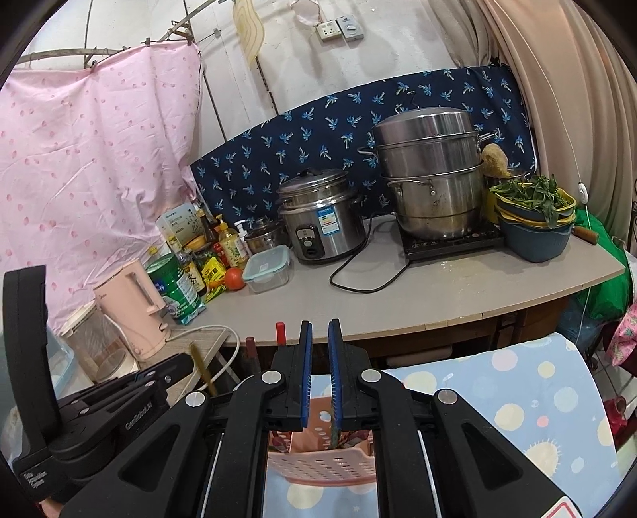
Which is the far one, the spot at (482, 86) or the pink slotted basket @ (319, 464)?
the spot at (482, 86)
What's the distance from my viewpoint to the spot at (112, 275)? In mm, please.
461 mm
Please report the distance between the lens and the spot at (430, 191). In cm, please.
50 cm
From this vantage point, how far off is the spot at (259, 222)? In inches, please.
38 in
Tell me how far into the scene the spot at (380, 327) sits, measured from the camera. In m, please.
0.45 m
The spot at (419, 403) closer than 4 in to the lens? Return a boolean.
true
